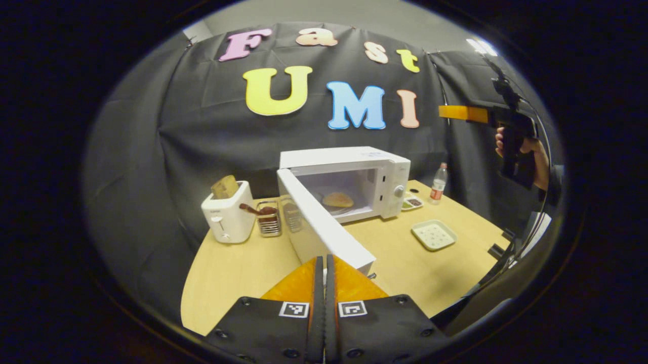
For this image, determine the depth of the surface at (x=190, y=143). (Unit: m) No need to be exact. 0.58 m
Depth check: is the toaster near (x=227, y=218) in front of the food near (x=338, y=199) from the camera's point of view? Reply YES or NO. YES
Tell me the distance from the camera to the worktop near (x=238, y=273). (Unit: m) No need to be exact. 0.35 m
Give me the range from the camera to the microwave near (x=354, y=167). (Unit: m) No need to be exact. 0.50 m
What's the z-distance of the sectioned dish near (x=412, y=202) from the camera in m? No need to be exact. 0.71 m
